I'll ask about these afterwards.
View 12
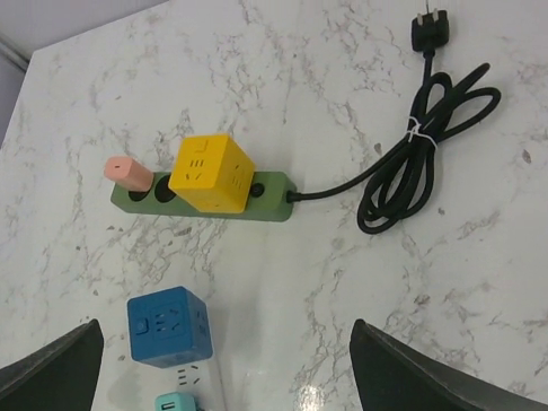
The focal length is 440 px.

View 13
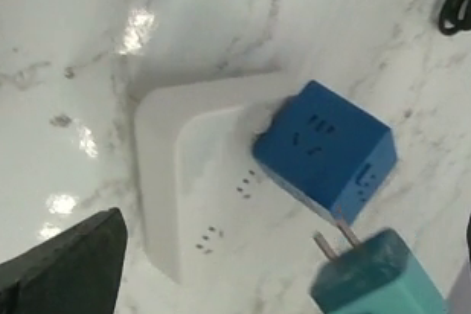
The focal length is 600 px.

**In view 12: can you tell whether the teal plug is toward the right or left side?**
left

